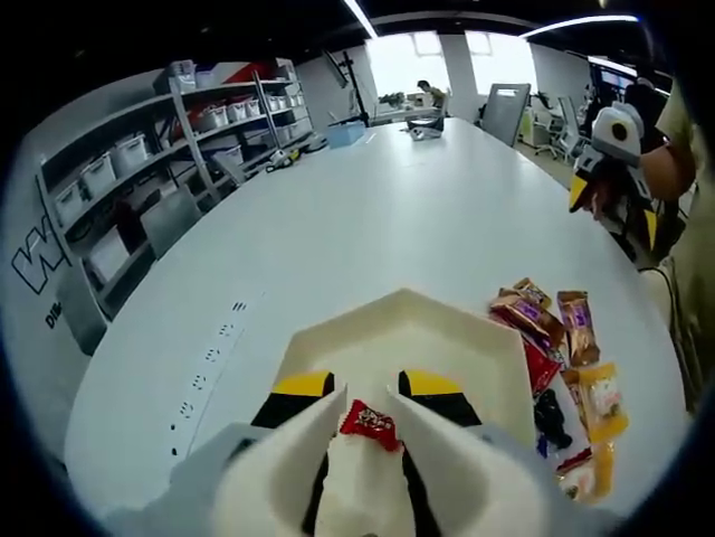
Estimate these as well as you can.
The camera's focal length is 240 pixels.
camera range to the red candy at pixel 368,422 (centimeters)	14
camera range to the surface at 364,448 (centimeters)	14
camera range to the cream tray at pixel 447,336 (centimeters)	19
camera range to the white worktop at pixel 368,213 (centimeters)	42
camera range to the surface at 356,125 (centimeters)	117
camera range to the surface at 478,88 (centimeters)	349
